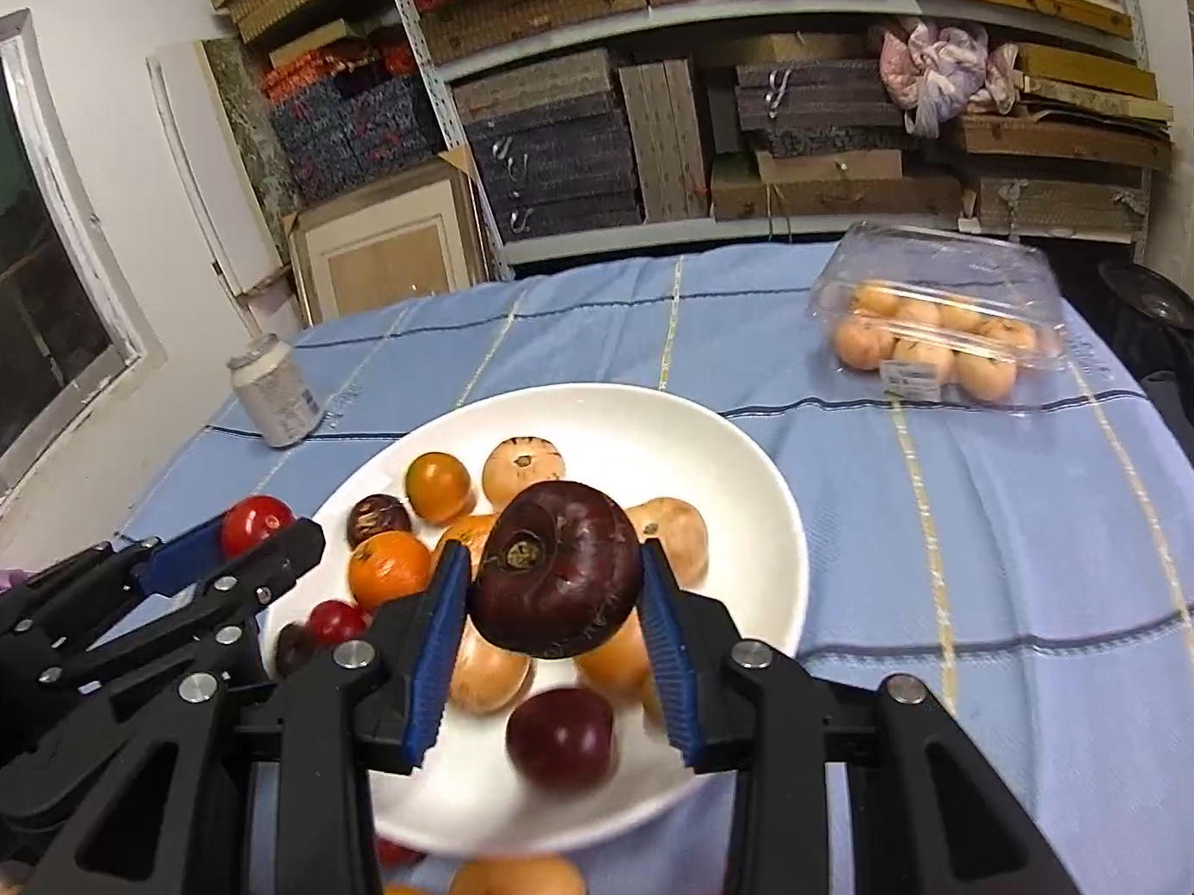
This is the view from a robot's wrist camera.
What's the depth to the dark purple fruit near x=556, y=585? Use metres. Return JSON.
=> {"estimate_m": 0.107}
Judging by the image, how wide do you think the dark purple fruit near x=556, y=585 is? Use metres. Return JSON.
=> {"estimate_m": 0.036}
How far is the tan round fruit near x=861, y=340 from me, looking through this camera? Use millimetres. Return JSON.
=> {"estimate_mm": 294}
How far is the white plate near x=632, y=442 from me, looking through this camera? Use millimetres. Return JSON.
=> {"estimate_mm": 291}
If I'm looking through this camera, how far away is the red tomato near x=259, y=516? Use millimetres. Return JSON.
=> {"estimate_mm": 162}
